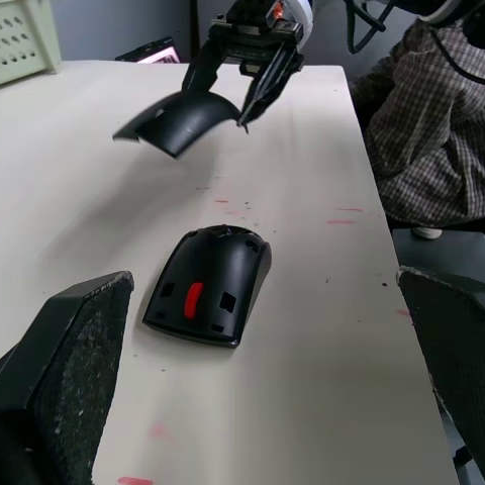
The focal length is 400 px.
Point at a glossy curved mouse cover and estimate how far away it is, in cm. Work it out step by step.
Location: (211, 280)
Endpoints: (166, 265), (254, 301)
Size in the image = √((254 − 166)² + (301 − 265)²) = 95 px
Physical size ≈ 5.8 cm
Distance = focal length × physical size / size in the image = 400 × 5.8 / 95 = 24.4 cm
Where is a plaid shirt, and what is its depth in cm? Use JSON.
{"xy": [458, 147], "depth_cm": 79.5}
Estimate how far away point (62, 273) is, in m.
0.271
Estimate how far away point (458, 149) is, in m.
0.795
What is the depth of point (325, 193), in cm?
35.2
